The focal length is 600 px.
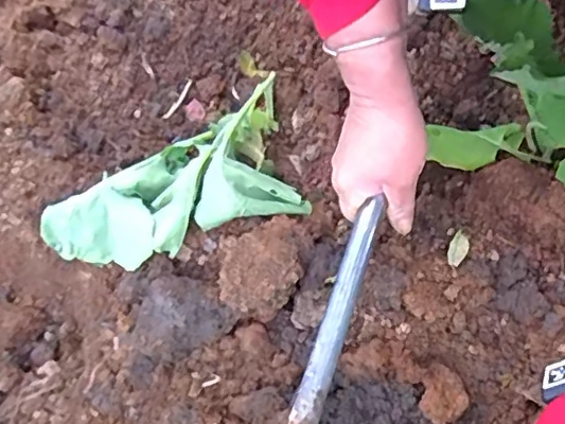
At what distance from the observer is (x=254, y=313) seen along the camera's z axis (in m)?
0.470

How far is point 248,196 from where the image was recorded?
0.505 m

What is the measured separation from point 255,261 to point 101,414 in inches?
6.46

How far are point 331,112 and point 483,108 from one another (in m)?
0.162

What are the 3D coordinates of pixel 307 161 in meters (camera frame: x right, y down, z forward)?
(0.026, -0.047, 0.569)

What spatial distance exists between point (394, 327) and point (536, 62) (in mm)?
237

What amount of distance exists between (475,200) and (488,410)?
176mm

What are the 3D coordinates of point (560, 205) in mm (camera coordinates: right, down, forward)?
(227, -6, 465)

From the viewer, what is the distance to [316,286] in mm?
497

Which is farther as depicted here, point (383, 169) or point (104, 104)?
point (104, 104)

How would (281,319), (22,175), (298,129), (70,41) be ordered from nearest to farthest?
(281,319), (22,175), (298,129), (70,41)

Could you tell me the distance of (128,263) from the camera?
1.784 ft

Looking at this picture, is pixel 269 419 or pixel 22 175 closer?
pixel 269 419

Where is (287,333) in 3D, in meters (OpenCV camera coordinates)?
(0.006, 0.100, 0.499)

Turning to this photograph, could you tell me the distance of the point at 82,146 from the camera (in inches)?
24.31

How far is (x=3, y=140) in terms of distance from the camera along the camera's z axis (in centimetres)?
59.1

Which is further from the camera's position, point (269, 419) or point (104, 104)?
point (104, 104)

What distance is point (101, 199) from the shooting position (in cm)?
55.1

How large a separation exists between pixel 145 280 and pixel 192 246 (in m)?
0.049

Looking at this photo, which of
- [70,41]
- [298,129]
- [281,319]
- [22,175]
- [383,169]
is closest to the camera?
[383,169]

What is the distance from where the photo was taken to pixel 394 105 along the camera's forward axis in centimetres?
40.9

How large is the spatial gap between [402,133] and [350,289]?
0.399ft

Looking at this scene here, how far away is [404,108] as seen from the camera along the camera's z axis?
1.347ft
